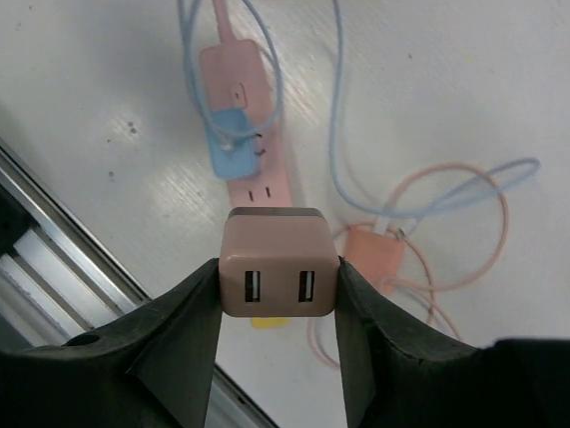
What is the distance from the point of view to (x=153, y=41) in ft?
1.005

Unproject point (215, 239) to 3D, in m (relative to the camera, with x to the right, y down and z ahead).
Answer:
(-0.057, 0.021, 0.319)

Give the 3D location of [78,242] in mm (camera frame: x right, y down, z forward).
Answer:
(-169, 23, 322)

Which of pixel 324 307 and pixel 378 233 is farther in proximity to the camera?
pixel 378 233

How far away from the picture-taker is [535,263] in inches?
12.33

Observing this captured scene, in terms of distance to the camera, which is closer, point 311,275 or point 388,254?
point 311,275

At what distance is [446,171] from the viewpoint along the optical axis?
309 mm

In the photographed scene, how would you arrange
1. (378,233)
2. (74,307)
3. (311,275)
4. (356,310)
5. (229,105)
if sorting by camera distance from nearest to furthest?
(356,310) → (311,275) → (229,105) → (378,233) → (74,307)

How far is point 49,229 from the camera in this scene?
0.320 meters

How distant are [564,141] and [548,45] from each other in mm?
75

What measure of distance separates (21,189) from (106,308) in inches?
4.58

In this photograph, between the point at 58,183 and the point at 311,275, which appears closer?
the point at 311,275

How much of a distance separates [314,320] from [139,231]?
0.161 metres

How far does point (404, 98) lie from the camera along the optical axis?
30.5 cm

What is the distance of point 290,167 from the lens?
0.312 metres

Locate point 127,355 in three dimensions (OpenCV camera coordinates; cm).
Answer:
(-2.6, 2.3, 6.5)

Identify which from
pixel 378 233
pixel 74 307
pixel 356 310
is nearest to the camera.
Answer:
pixel 356 310

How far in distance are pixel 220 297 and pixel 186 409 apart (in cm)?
4.2

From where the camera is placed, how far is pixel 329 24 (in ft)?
0.988

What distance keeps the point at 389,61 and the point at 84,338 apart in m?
0.292

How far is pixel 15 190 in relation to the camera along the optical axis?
31.4 cm

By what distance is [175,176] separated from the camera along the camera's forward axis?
0.316 metres

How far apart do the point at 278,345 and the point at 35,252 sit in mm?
214
